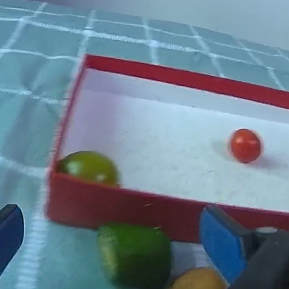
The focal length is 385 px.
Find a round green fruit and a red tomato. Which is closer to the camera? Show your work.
Round green fruit: at (88, 167), depth ≈ 20.1 cm
Red tomato: at (243, 146), depth ≈ 28.2 cm
Comparison: 20.1 < 28.2
Closer to the camera: round green fruit
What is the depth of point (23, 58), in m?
0.40
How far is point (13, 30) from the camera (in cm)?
47.9
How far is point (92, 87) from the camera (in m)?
0.35
